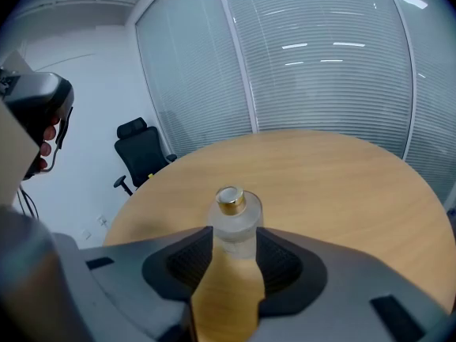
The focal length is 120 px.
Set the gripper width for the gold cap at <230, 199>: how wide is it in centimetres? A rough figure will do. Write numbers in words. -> three centimetres
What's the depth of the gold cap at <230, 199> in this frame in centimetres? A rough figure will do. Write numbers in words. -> twelve centimetres
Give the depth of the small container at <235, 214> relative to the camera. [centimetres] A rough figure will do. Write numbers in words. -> twelve centimetres
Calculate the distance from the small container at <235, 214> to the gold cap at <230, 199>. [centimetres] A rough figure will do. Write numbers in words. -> two centimetres
